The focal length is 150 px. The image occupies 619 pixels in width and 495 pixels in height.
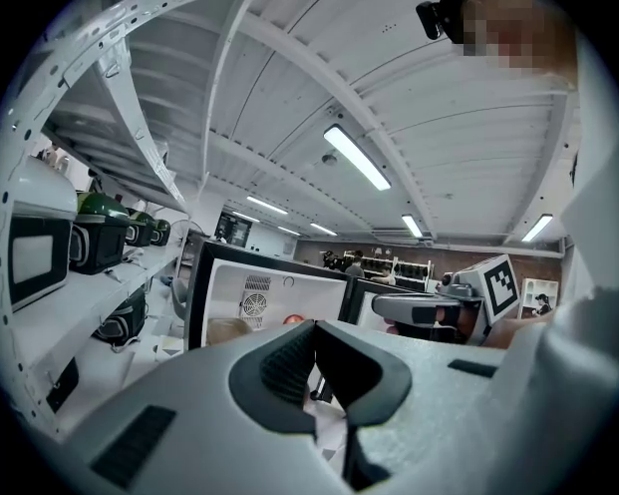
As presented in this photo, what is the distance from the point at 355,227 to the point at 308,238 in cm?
152.6

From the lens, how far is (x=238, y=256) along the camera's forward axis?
0.244 m

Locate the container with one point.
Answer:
(224, 331)

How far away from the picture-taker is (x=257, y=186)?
12.018 feet

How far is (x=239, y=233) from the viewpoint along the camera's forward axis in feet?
13.722

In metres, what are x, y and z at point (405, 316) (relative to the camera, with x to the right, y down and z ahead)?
(0.101, 0.074, 0.135)

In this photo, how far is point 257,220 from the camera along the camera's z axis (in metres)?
4.197

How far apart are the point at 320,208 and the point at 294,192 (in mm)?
865

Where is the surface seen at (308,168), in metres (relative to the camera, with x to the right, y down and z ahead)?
(-0.020, -1.436, 2.538)

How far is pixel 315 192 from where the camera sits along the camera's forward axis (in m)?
3.220

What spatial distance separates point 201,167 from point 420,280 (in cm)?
463.7

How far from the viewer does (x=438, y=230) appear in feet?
10.740

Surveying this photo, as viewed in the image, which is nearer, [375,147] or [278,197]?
[375,147]

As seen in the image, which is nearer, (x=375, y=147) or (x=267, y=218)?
(x=375, y=147)

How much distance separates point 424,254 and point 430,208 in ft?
5.735

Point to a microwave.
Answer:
[35, 259]

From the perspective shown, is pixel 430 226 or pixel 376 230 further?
pixel 376 230

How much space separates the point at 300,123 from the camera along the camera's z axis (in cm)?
157.7

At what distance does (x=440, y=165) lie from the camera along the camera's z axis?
4.807 feet
